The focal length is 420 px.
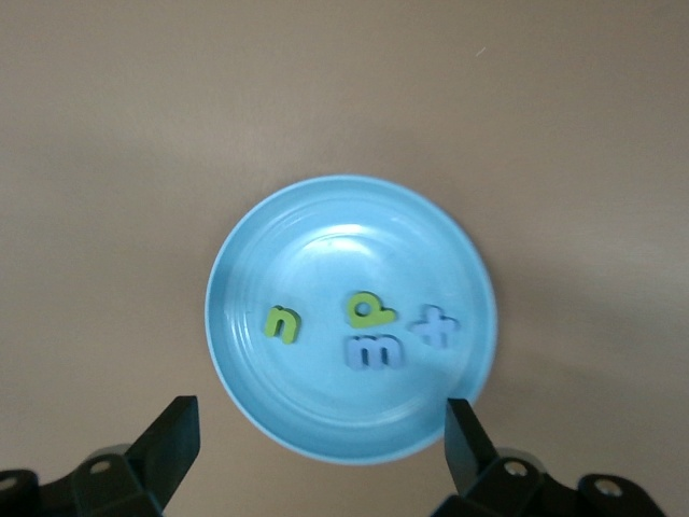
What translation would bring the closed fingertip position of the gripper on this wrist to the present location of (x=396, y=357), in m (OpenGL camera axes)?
(0.044, -0.003, -0.128)

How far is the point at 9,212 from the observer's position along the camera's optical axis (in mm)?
342

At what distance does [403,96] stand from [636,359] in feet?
0.781

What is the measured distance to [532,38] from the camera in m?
0.269

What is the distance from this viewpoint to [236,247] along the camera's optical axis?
29.5 centimetres

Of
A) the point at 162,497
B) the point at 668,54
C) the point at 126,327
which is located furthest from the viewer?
the point at 126,327

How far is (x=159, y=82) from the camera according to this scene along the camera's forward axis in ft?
1.020

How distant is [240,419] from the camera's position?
1.077ft

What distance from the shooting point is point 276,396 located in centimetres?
30.7

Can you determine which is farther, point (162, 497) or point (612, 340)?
point (612, 340)

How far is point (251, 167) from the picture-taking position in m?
0.307

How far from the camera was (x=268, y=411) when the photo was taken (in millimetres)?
305

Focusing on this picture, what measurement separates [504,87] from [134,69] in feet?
0.886

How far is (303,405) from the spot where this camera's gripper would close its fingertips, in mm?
150

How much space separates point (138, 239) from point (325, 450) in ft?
0.705

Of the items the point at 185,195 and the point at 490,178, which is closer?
the point at 490,178

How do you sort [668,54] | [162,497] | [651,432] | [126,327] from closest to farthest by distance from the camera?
1. [162,497]
2. [668,54]
3. [651,432]
4. [126,327]

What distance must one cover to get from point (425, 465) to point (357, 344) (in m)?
0.108

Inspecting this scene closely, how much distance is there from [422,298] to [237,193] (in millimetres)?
156

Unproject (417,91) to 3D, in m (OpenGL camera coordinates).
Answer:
(0.047, 0.117, -0.283)

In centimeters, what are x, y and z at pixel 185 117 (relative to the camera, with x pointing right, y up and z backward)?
(-12.1, 10.9, -31.1)

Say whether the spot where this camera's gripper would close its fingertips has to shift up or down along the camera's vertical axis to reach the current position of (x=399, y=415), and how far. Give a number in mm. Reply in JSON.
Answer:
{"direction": "down", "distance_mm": 45}

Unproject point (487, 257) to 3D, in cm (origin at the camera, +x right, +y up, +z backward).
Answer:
(9.6, 0.4, -28.7)

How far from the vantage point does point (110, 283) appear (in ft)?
1.096

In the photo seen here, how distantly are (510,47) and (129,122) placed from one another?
28.0 cm

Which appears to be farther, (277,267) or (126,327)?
(126,327)

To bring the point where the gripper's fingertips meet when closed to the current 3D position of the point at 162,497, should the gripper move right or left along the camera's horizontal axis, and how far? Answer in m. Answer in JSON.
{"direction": "left", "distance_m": 0.044}
